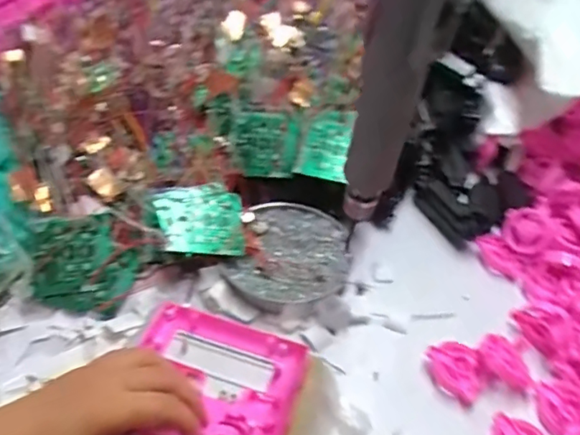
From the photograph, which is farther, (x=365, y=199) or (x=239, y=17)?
(x=239, y=17)

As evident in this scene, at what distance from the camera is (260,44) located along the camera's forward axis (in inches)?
24.24

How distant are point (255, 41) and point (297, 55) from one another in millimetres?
52

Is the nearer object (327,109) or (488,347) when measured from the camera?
(488,347)

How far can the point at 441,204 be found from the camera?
0.623 metres

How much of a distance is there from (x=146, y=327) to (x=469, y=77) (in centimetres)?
49.9

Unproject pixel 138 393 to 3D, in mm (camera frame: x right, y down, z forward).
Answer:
(-100, 116, 359)

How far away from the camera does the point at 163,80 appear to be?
22.70 inches

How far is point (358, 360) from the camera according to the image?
1.601ft

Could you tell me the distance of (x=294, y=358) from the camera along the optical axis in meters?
0.436

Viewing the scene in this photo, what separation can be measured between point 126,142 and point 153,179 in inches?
1.94

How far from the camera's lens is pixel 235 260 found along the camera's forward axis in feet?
1.757

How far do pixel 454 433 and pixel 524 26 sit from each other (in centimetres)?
47.6

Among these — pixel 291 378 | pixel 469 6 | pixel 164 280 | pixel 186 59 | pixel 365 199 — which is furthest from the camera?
pixel 469 6

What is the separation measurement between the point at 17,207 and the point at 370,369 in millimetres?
361

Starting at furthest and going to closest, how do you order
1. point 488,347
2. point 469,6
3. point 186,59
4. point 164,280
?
1. point 469,6
2. point 186,59
3. point 164,280
4. point 488,347

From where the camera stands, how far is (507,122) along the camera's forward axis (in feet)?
2.183

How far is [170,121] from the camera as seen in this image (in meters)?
0.567

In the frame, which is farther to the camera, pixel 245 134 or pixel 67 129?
pixel 245 134

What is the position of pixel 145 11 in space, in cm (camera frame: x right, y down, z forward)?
(-18.2, -26.0, 68.4)

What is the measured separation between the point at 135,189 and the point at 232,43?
0.213 m

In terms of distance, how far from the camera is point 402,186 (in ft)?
2.141

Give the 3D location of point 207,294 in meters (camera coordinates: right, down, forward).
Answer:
(-0.080, 0.075, 0.527)
